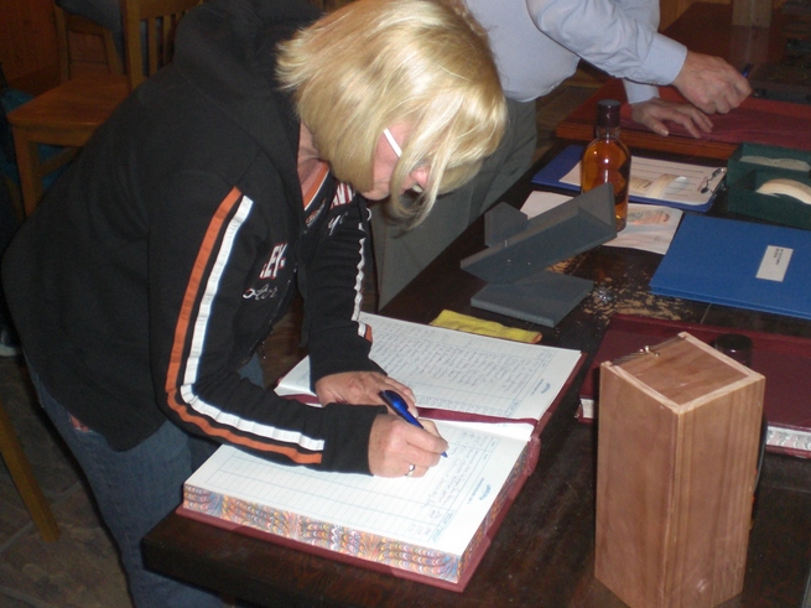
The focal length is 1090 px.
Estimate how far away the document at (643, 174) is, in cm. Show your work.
Opposite edges: (543, 168), (718, 192)
Actual size ≈ 36.6 cm
Apparent size = sqrt((718 - 543)^2 + (192 - 168)^2) = 177 px
Distance = focal length * actual size / apparent size = 1090 * 36.6 / 177 = 225.4 cm
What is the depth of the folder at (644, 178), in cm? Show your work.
Opposite edges: (546, 165), (719, 190)
Actual size ≈ 36.1 cm
Apparent size = sqrt((719 - 546)^2 + (190 - 165)^2) = 175 px
Distance = focal length * actual size / apparent size = 1090 * 36.1 / 175 = 224.9 cm
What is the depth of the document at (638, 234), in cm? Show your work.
Opposite edges: (521, 207), (675, 233)
Actual size ≈ 29.7 cm
Apparent size = sqrt((675 - 521)^2 + (233 - 207)^2) = 156 px
Distance = focal length * actual size / apparent size = 1090 * 29.7 / 156 = 207.5 cm
